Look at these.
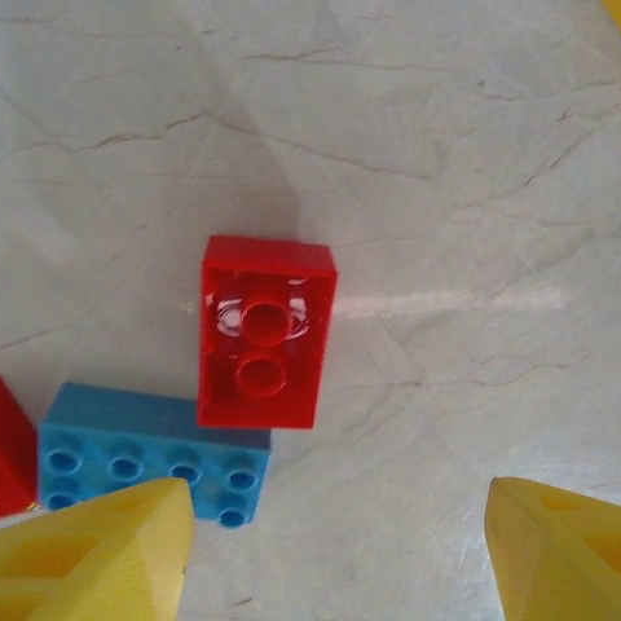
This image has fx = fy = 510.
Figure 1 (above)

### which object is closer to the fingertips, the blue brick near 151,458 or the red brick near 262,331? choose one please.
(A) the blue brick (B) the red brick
(B) the red brick

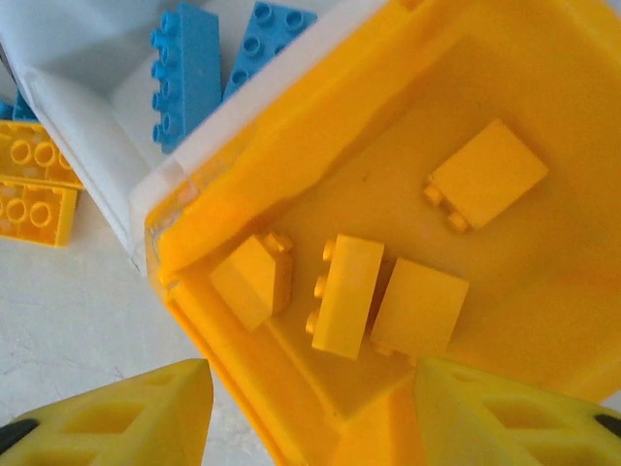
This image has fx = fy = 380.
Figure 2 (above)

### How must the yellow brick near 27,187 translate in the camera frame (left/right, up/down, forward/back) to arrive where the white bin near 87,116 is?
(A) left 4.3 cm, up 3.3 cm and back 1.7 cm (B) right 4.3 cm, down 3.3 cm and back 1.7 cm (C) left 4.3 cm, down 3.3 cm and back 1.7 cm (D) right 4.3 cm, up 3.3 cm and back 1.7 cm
(D) right 4.3 cm, up 3.3 cm and back 1.7 cm

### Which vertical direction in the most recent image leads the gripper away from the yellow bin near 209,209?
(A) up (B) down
(B) down

